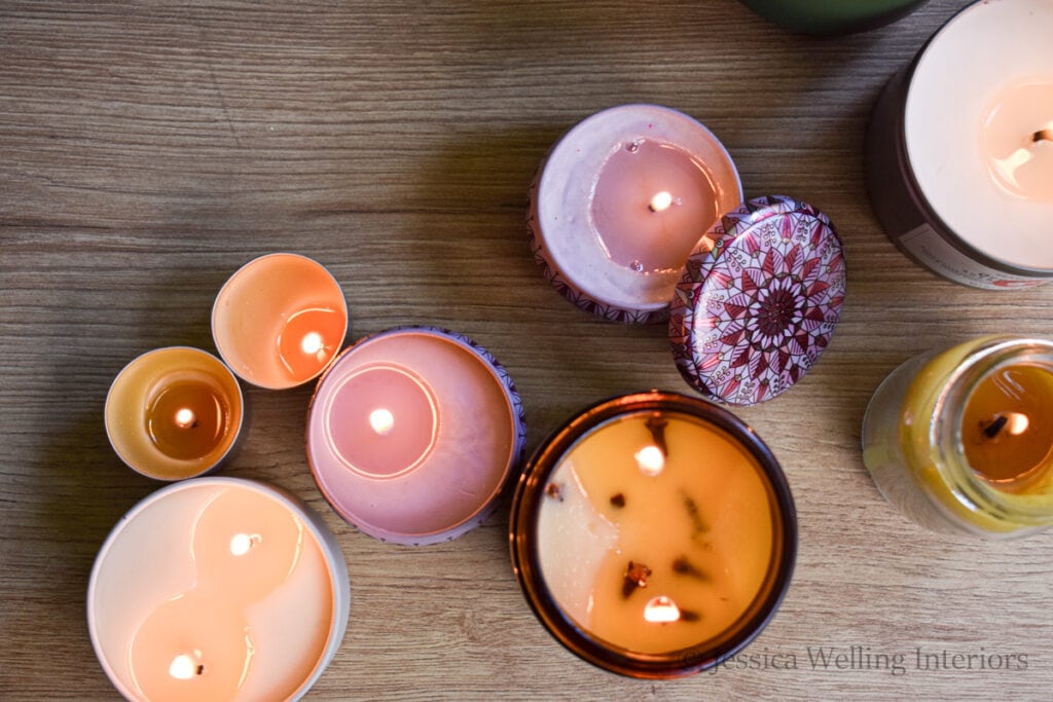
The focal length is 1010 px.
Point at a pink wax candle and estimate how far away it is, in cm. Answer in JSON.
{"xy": [413, 435], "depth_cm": 31.8}
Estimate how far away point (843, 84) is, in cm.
32.5
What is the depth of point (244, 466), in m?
0.318
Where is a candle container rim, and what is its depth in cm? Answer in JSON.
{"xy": [576, 631], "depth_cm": 26.8}
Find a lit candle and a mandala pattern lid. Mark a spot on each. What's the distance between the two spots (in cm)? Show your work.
Lit candle: pixel (654, 534), depth ≈ 28.7 cm
Mandala pattern lid: pixel (758, 301), depth ≈ 29.6 cm
Gap across the image ≈ 7.4 cm
Depth gap = 29.6 − 28.7 = 0.9 cm
Straight-line distance = √(gap across the image² + depth gap²) = √(7.4² + 0.9²) = 7.5 cm
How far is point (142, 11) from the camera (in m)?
0.326
